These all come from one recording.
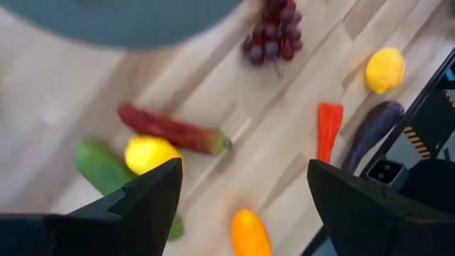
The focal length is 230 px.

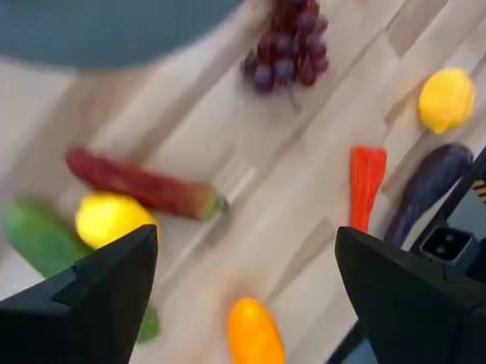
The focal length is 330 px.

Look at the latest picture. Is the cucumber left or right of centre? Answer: Left.
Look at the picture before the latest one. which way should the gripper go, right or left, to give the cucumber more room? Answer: Right.
